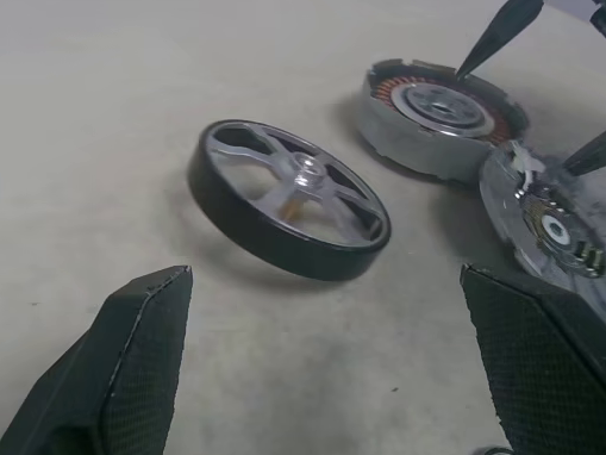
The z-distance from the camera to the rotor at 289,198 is 13.7 cm.
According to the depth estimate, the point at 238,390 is 11.1 cm from the camera.
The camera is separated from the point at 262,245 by 12.2 cm.
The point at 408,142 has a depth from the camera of 19.5 cm.
